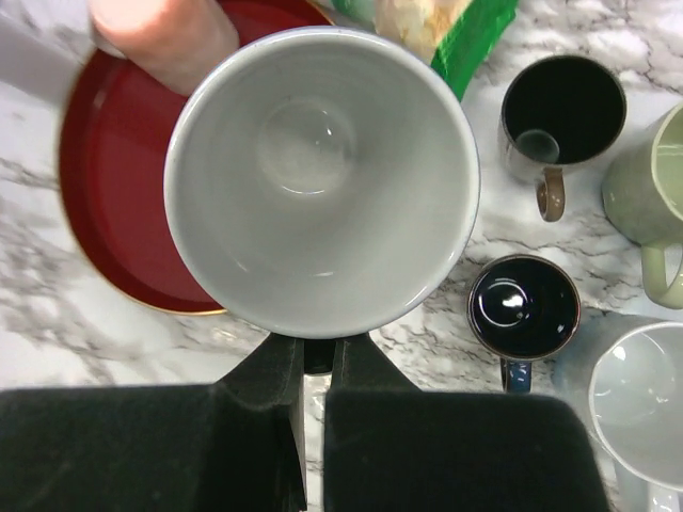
The white mug seen at (321, 175) is approximately 67 millimeters in width.
Ranking the white mug seen at (321, 175) and the dark blue mug seen at (523, 301) by depth, the farther comes out as the dark blue mug.
The real-world distance between the white mug seen at (321, 175) and the dark blue mug seen at (523, 301) is approximately 221 millimeters.
